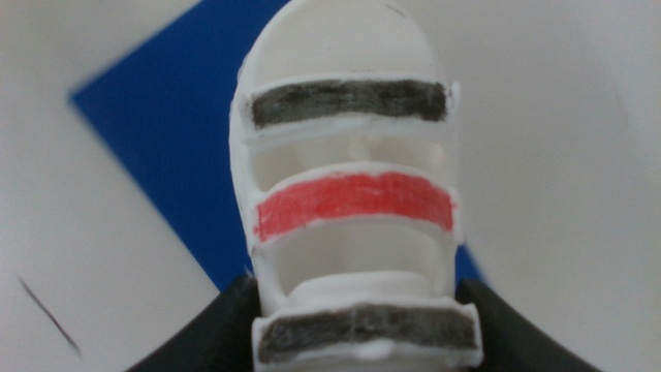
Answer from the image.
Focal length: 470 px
Input: From the camera's point of view, is the point at (489,120) more than 40 centimeters away?
Output: nope
Input: How far does the point at (321,85) lie from the point of view of this shot?
Output: approximately 10.2 centimeters
Input: What's the distance from my viewpoint to the point at (646,25)?
Output: approximately 20.8 centimeters
Input: Please compute the straight-line distance between the point at (154,249) and the point at (321,85).
Output: approximately 13.4 centimeters
Input: Tell me if the point at (377,156) is beyond 6 centimeters from the camera.
Output: yep
Input: What's the distance from my viewpoint to the point at (154,249)?
Output: approximately 20.2 centimeters
